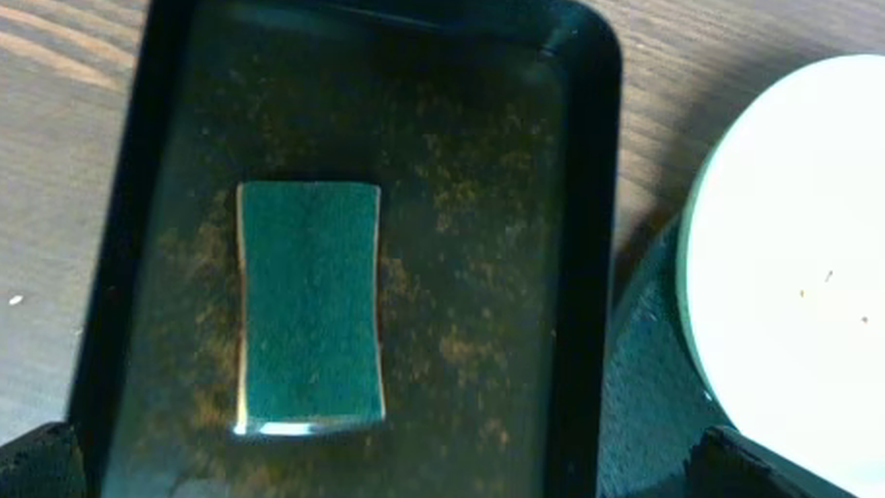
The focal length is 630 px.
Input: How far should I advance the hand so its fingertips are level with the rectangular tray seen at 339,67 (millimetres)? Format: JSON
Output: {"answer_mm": 213}
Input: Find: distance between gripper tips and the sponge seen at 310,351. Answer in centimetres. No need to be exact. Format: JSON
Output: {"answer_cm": 14}
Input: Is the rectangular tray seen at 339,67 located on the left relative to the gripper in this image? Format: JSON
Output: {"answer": true}
